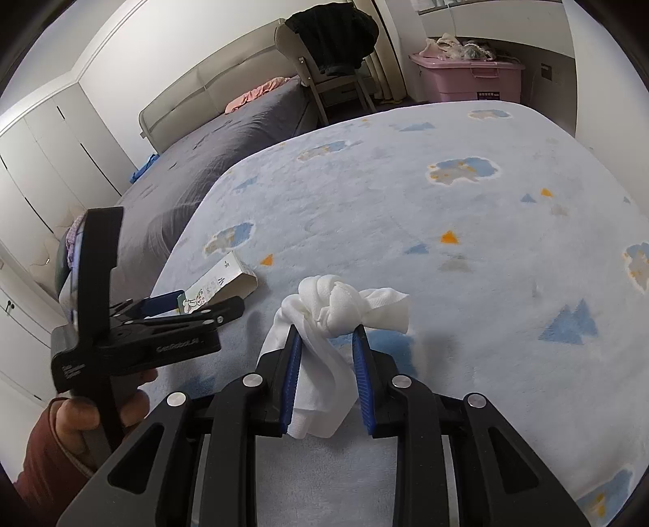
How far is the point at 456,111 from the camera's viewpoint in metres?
0.323

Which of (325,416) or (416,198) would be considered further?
(416,198)

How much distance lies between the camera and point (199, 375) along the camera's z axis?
0.193 meters

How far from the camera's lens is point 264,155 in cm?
46.3

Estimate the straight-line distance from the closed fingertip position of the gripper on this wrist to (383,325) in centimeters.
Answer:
3.1

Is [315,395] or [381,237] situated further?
[381,237]

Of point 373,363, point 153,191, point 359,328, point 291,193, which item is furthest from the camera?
point 153,191

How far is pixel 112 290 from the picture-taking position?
631 millimetres

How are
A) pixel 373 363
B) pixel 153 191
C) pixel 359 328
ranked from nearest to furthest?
1. pixel 373 363
2. pixel 359 328
3. pixel 153 191

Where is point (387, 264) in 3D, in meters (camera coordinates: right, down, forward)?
(0.049, -0.010, 0.191)

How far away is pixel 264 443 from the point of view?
0.454ft

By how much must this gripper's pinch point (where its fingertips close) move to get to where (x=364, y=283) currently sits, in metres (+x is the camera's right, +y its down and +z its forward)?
(0.029, -0.031, 0.060)

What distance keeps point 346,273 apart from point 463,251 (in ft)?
0.316

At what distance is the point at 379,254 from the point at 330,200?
0.105m

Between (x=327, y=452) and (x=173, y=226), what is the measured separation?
0.501m

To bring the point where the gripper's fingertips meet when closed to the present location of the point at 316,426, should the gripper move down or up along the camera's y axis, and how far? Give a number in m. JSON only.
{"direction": "down", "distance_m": 0.044}

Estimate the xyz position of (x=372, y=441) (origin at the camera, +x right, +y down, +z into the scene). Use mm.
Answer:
(27, 95, 120)

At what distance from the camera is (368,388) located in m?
0.075

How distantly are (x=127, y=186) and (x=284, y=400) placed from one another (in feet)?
11.450

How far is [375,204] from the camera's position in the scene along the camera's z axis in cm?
24.0

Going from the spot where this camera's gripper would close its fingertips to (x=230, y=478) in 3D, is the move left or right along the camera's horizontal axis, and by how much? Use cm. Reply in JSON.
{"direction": "left", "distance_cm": 2.2}

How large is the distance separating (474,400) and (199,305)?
0.715 feet

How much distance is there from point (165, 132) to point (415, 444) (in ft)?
9.883

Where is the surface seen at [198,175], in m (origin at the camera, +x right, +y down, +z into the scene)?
(-0.306, -0.244, 0.510)

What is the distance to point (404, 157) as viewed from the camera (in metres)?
0.277

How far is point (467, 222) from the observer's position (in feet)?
0.607

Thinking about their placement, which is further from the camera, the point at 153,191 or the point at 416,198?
the point at 153,191
